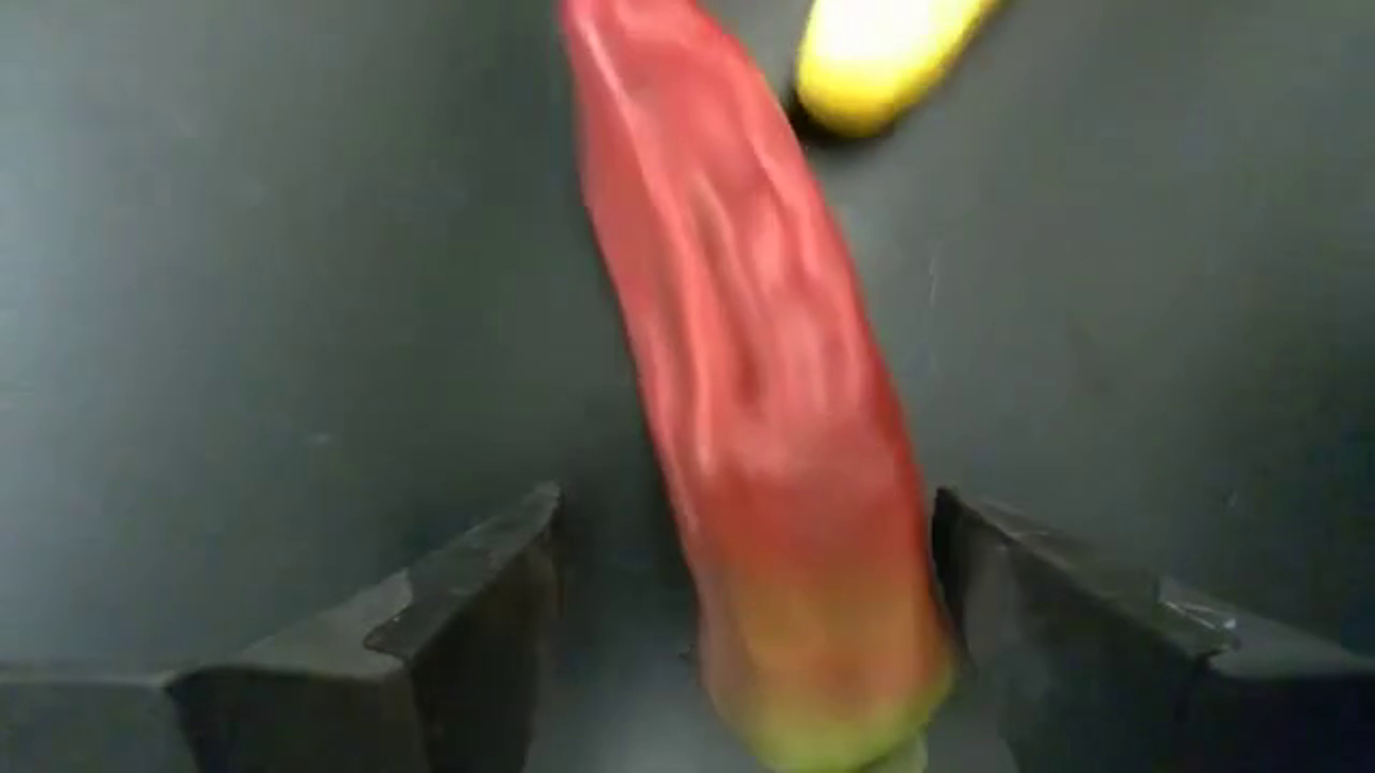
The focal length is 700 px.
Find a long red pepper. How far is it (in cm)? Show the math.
Pixel: (750, 409)
Opposite edges: (640, 402), (876, 344)
Apparent size = sqrt((876 - 640)**2 + (402 - 344)**2) = 243 px
True size ~ 3.5 cm
Distance = focal length * true size / apparent size = 700 * 3.5 / 243 = 10.1 cm
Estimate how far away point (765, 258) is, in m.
0.10
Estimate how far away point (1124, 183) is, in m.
0.14
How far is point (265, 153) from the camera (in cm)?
12.9
